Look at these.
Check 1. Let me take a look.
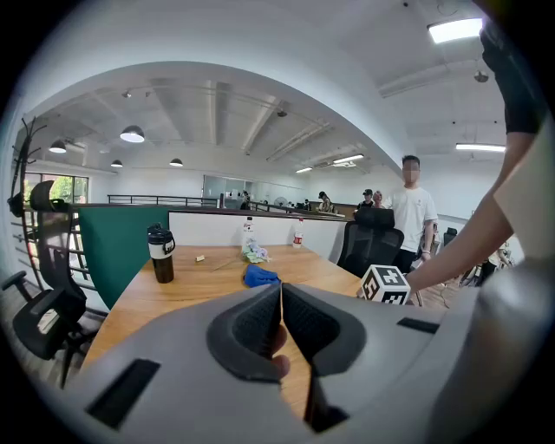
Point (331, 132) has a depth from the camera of 3.15 m.
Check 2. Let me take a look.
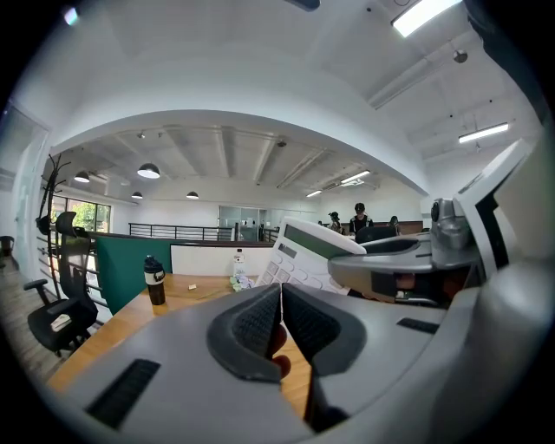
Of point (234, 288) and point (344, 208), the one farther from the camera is point (344, 208).
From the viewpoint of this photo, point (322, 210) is 5.61 m away.
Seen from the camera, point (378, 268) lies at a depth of 0.07 m.
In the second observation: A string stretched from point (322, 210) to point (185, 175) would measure 6.06 m.
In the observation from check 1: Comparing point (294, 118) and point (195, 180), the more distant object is point (195, 180).
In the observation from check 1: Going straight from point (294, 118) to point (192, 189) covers 4.76 m.
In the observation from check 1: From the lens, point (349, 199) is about 4.49 m away.
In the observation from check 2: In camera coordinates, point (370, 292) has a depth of 0.08 m.
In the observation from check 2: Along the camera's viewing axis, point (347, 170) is 4.02 m out.
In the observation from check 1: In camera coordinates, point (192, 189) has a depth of 4.92 m.
